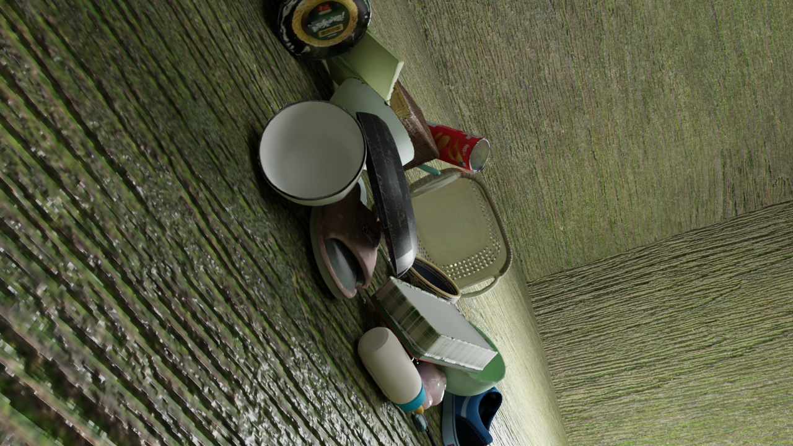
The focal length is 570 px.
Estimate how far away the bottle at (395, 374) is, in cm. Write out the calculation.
Opposite edges: (367, 330), (420, 408)
True size ≈ 11.7 cm
Size in pixels = √((420 − 367)² + (408 − 330)²) = 94 px
Distance from the camera = focal length × true size / size in pixels = 570 × 11.7 / 94 = 70.9 cm
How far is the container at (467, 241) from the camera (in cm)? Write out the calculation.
Opposite edges: (432, 174), (484, 293)
True size ≈ 25.7 cm
Size in pixels = √((484 − 432)² + (293 − 174)²) = 130 px
Distance from the camera = focal length × true size / size in pixels = 570 × 25.7 / 130 = 112.7 cm
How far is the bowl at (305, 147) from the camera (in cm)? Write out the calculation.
Opposite edges: (258, 153), (366, 153)
True size ≈ 11.9 cm
Size in pixels = 366 − 258 = 108 px
Distance from the camera = focal length × true size / size in pixels = 570 × 11.9 / 108 = 62.8 cm
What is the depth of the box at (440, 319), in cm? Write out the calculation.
Opposite edges: (390, 277), (476, 372)
True size ≈ 17.8 cm
Size in pixels = √((476 − 390)² + (372 − 277)²) = 128 px
Distance from the camera = focal length × true size / size in pixels = 570 × 17.8 / 128 = 79.3 cm
